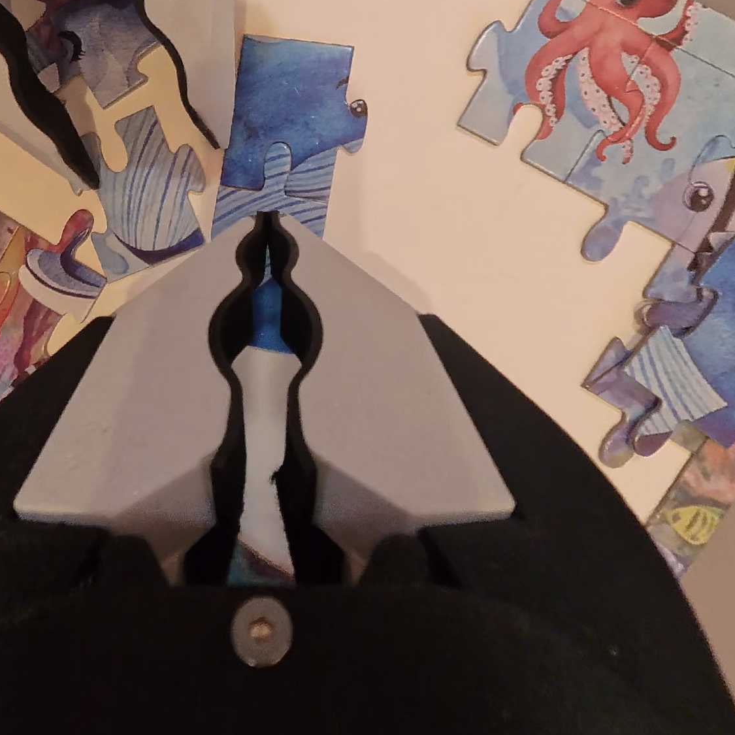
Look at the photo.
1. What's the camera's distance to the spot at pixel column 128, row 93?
about 0.142 m
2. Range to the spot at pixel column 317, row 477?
about 0.073 m
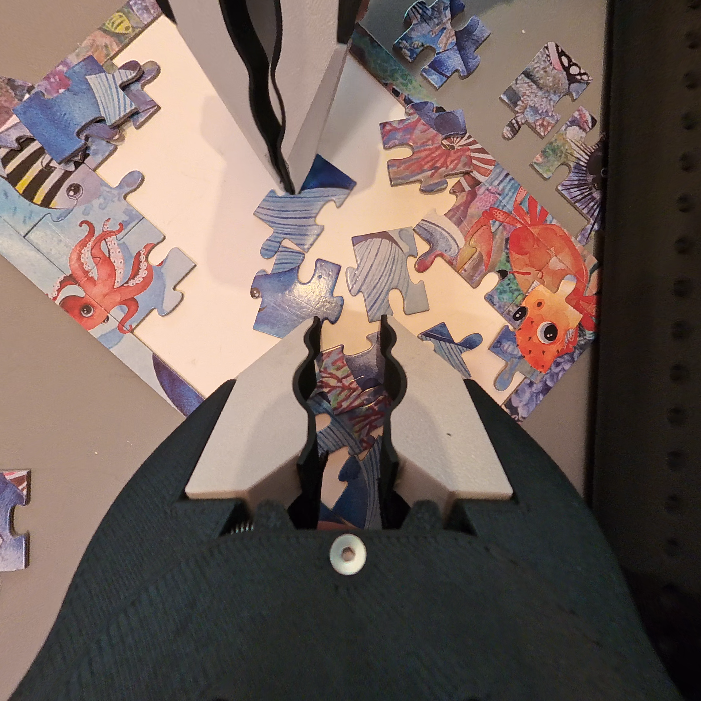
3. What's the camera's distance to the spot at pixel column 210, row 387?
about 0.148 m
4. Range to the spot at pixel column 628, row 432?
about 0.147 m
